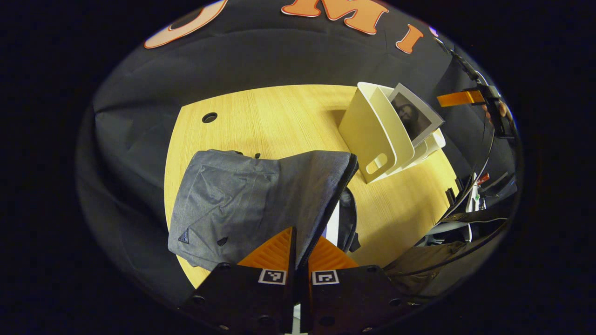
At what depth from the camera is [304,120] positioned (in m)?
0.458

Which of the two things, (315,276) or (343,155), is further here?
(343,155)

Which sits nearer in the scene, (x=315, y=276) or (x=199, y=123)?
(x=315, y=276)

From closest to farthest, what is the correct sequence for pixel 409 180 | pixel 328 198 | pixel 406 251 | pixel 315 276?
pixel 315 276
pixel 328 198
pixel 406 251
pixel 409 180

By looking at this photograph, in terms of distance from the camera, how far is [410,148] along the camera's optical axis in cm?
28.9

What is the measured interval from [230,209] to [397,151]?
1.443 ft

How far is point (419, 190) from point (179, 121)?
3.091 feet

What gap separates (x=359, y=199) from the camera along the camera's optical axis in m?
0.355

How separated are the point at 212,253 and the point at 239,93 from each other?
2.030 ft

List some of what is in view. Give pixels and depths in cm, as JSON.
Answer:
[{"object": "book", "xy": [414, 116], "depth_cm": 27.0}, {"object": "grey schoolbag", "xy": [242, 195], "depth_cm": 29.9}, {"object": "wooden table", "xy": [279, 116], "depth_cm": 45.5}, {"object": "bookshelf", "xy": [368, 135], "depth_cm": 33.1}]

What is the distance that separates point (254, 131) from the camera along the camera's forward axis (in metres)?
0.413

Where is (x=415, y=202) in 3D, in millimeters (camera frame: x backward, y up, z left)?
(-372, -120, -396)

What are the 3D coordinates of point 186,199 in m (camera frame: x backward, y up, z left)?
(-0.262, -0.072, 0.250)

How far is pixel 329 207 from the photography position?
0.108 metres

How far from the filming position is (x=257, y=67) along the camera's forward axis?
0.403m

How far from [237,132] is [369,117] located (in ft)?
1.199

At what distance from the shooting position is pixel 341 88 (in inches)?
23.90

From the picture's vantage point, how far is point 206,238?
23.5 centimetres
